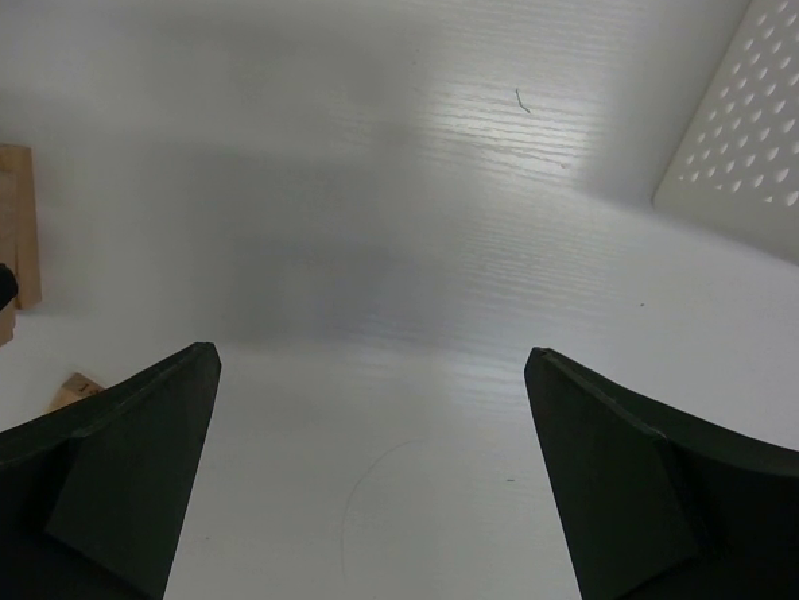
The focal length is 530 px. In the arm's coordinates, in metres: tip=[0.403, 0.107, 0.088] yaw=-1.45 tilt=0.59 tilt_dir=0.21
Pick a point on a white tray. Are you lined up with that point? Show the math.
White tray: pixel (745, 115)
Going straight down, the gripper lands at: (381, 270)
Error right in the image ≈ 0.131 m
Error up in the image ≈ 0.068 m
Image right, in the arm's axes = (cos(yaw), sin(yaw)) = (cos(-1.45), sin(-1.45)) = (0.121, -0.993)
Image up, in the arm's axes = (-sin(yaw), cos(yaw)) = (0.993, 0.121)
Move = error right · image right + error up · image up = 0.131 · (0.121, -0.993) + 0.068 · (0.993, 0.121) = (0.083, -0.122) m
Target = tip + move = (0.403, 0.107) + (0.083, -0.122) = (0.486, -0.015) m
Distance to move = √(0.083² + (-0.122)²) = 0.148 m
Lined up (within 0.02 m)? 0.148 ≥ 0.02, so no
